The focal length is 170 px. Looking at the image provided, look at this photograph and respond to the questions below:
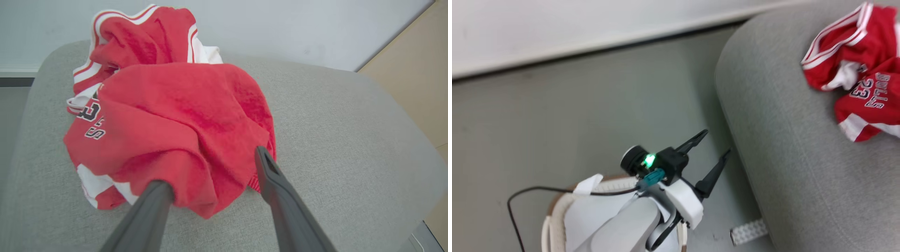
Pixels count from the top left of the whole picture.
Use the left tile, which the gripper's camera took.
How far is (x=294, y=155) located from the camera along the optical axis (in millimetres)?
237

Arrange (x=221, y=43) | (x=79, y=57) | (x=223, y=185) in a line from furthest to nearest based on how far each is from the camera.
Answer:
(x=221, y=43), (x=79, y=57), (x=223, y=185)

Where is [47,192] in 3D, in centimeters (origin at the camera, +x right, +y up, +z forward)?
(-18.4, -5.6, 16.9)

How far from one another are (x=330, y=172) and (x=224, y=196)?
0.180m

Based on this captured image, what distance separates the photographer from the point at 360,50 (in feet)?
2.135

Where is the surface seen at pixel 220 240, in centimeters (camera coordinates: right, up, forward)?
(-0.3, -9.8, 16.5)

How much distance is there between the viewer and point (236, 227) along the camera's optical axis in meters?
0.173

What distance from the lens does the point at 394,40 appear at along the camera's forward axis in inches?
24.55

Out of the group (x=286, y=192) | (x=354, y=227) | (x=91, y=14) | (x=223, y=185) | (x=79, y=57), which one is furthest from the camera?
(x=91, y=14)

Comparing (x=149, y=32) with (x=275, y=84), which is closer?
(x=149, y=32)

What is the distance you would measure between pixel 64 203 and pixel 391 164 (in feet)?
1.509

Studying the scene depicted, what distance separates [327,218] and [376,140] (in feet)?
0.695

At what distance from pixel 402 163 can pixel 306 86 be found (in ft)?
0.721

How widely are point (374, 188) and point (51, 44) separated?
0.794 meters

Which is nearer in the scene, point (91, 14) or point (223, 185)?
point (223, 185)

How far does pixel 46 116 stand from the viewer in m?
0.208

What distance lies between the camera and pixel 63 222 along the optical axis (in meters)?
0.157

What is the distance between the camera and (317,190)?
0.215 meters

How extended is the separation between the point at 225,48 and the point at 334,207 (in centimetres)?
56.9

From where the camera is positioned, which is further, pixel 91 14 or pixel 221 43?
pixel 221 43

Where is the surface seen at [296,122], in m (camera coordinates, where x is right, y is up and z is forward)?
(0.121, 0.028, 0.280)

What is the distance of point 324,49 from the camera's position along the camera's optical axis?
2.095ft

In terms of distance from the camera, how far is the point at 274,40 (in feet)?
1.954
